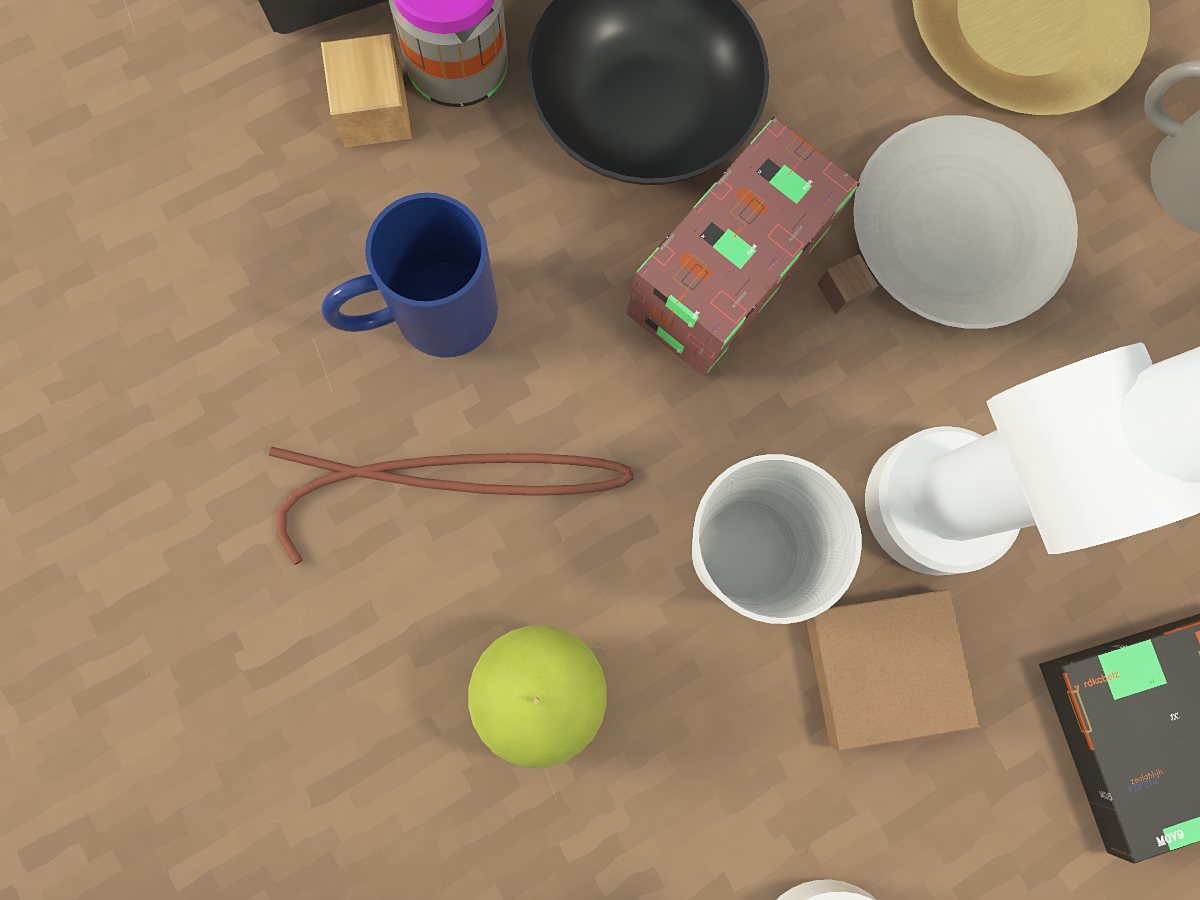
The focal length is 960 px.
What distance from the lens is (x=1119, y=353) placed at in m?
0.403

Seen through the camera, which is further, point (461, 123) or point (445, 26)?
point (461, 123)

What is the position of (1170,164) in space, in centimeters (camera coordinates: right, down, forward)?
(38.4, -19.2, 64.5)

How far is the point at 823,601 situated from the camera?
50.5 cm

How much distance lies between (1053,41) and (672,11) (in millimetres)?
273

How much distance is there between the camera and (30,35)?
2.132 feet

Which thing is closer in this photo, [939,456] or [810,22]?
[939,456]

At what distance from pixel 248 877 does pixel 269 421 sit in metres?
0.271

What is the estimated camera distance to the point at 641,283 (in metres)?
0.565

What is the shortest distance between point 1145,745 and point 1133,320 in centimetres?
27.6

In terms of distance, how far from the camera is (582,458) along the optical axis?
607 millimetres

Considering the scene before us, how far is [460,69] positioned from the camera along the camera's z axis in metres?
0.605

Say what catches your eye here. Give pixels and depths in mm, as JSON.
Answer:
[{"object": "plate", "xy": [965, 222], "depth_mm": 650}]

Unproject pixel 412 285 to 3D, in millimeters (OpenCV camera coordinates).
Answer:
(-122, -107, 625)

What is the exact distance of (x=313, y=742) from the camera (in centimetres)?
57.3

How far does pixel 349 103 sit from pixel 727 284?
0.871 ft

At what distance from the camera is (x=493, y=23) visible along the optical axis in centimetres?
58.5

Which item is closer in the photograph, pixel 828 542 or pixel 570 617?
pixel 828 542
